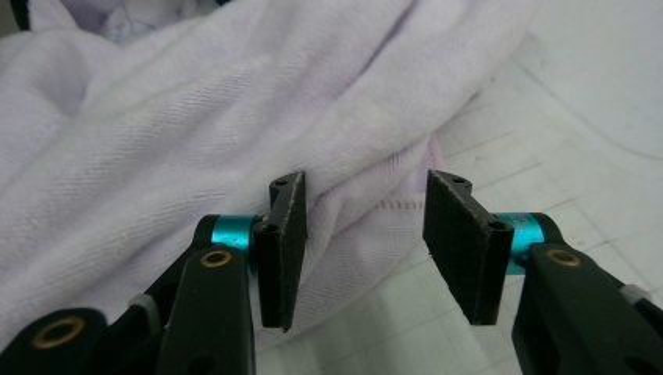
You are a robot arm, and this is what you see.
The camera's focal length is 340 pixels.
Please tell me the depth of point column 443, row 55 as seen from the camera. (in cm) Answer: It's 12.6 centimetres away.
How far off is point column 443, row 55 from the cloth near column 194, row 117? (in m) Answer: That's roughly 0.095 metres.
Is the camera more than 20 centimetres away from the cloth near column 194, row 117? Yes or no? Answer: No.
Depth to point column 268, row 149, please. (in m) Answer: 0.120 metres, roughly.
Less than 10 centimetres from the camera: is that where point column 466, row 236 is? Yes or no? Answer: Yes.
